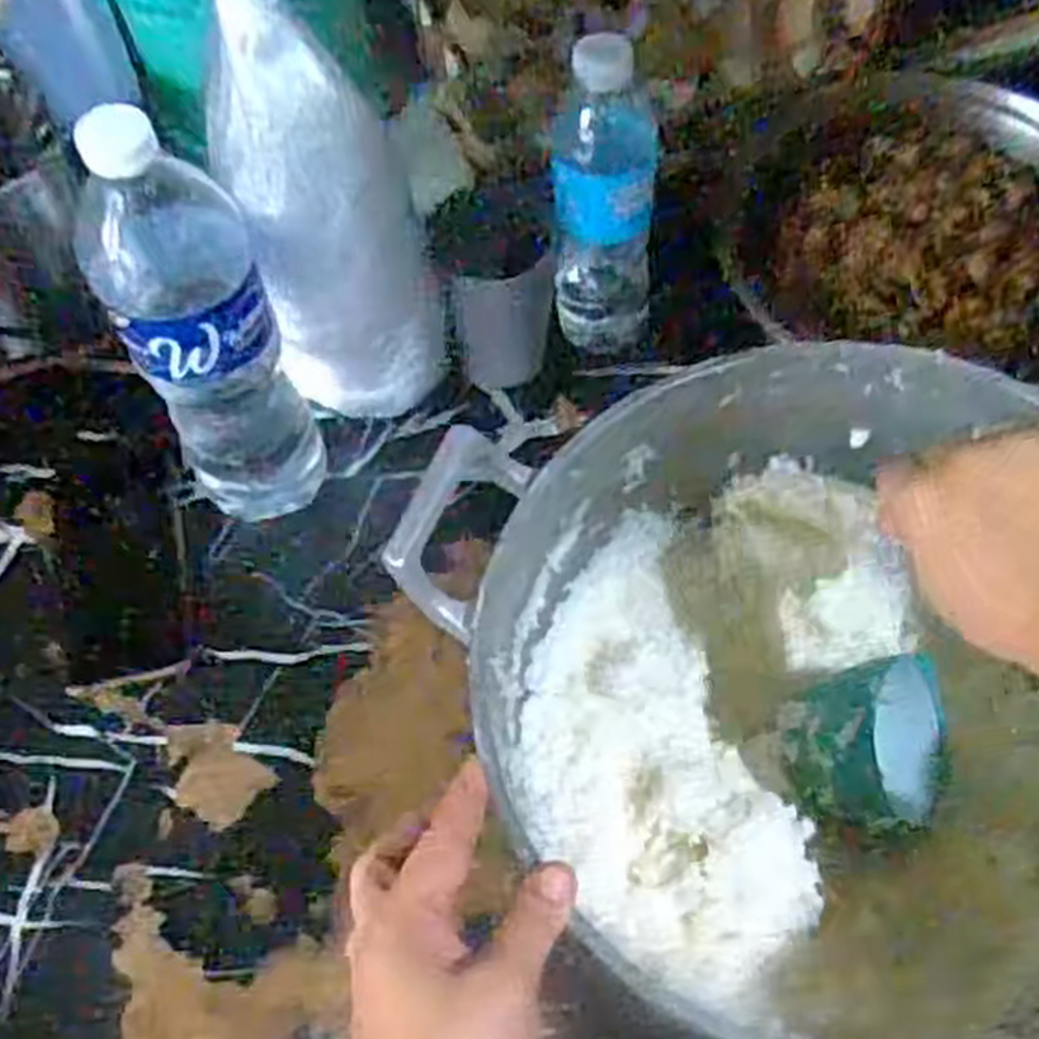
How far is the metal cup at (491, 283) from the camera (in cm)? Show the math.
Edges: (485, 184), (520, 387)
Physical span: about 13.2 cm
Apparent span = sqrt((520 - 485)^2 + (387 - 184)^2) = 206 px
Focal length: about 1110 px
Depth = focal length * physical span / apparent span = 1110 * 13.2 / 206 = 71.1 cm
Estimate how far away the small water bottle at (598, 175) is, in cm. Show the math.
Edges: (613, 32), (590, 354)
Physical span: about 19.8 cm
Apparent span = sqrt((613 - 590)^2 + (354 - 32)^2) = 323 px
Depth = focal length * physical span / apparent span = 1110 * 19.8 / 323 = 68.0 cm
